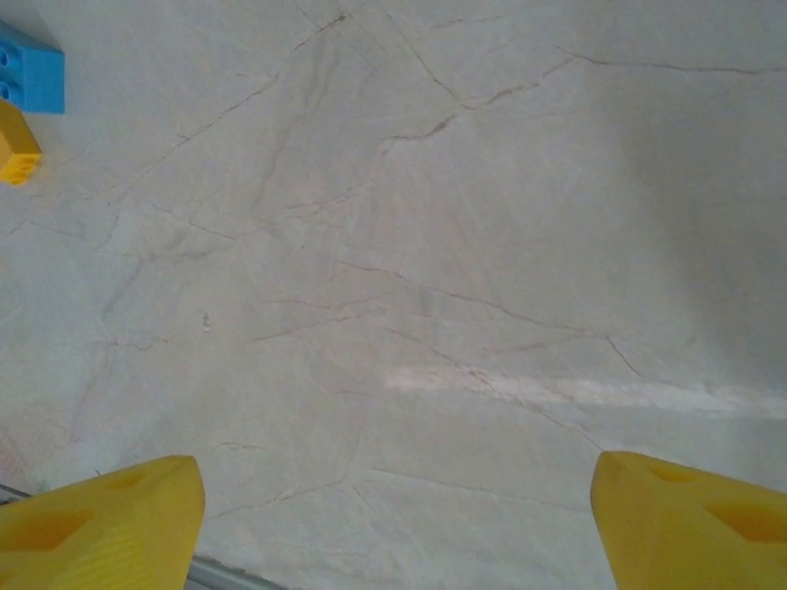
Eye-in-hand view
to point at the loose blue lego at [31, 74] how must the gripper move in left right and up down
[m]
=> Before approaching the loose blue lego at [31, 74], the arm must first move 0.180 meters left and 0.067 meters up.
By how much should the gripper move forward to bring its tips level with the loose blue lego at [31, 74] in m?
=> Projected onto the approach axis, the distance from the fingertips to the loose blue lego at [31, 74] comes to 0.195 meters.
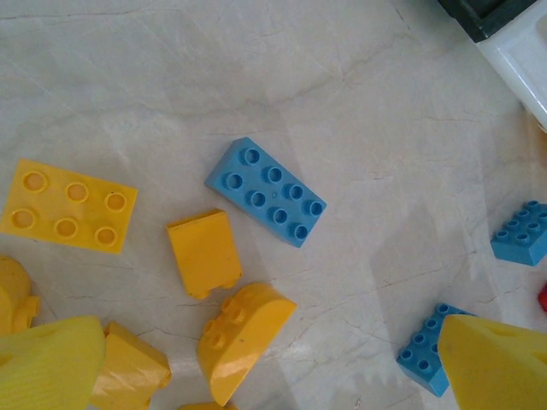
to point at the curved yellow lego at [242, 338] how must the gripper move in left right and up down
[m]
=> Before approaching the curved yellow lego at [242, 338], the arm must first move 0.014 meters left and 0.063 meters down.
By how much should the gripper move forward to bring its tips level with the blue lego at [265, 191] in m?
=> Projected onto the approach axis, the distance from the fingertips to the blue lego at [265, 191] comes to 0.100 meters.
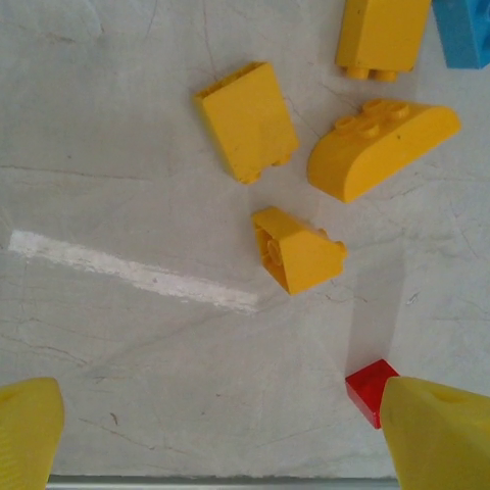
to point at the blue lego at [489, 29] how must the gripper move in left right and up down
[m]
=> Before approaching the blue lego at [489, 29], the arm must first move 0.119 meters right and 0.082 meters up.
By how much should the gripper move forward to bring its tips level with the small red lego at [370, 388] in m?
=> Projected onto the approach axis, the distance from the fingertips to the small red lego at [370, 388] comes to 0.128 meters.
